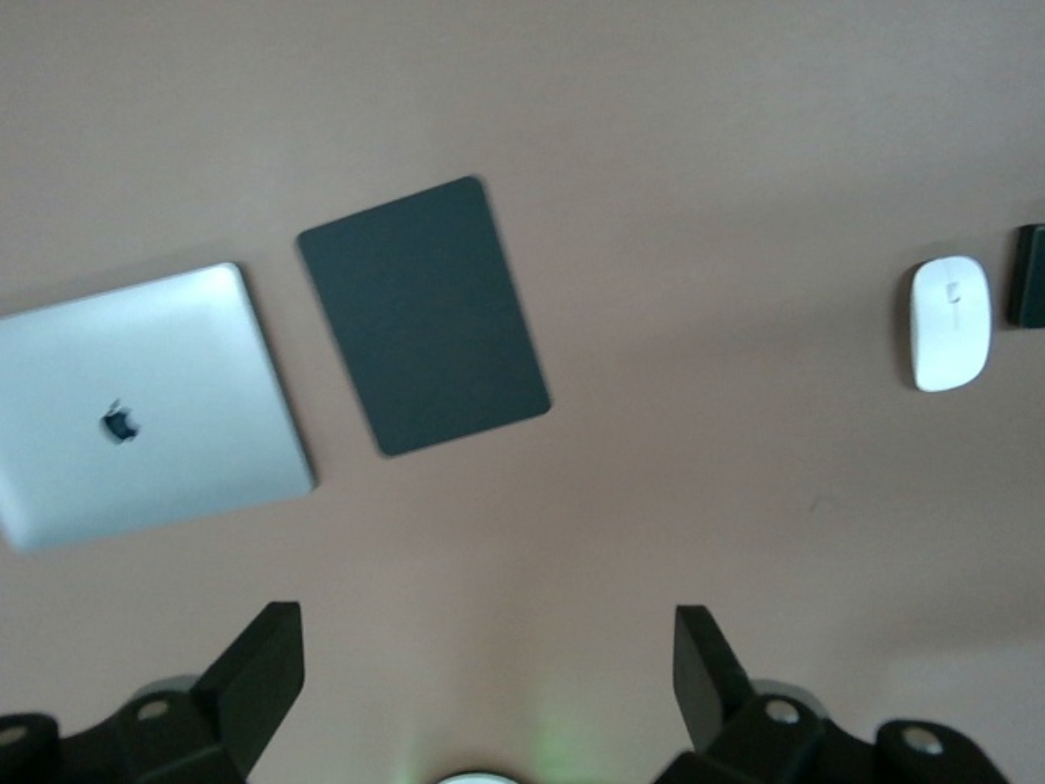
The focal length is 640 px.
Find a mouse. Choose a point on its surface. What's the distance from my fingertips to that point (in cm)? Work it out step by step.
Where the fingertips would meet: pixel (487, 638), depth ≈ 16.4 cm
Mouse: pixel (951, 320), depth ≈ 51.1 cm
Forward = object depth − fingertip depth = 51.1 − 16.4 = 34.7 cm
Right of the fingertips ≈ 35.5 cm
Down from the fingertips ≈ -12.6 cm
Total distance = √(forward² + right² + down²) = √(34.7² + 35.5² + (-12.6)²) = 51.2 cm
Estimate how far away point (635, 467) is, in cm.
57.7
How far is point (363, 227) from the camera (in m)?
0.51
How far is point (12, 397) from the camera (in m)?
0.55
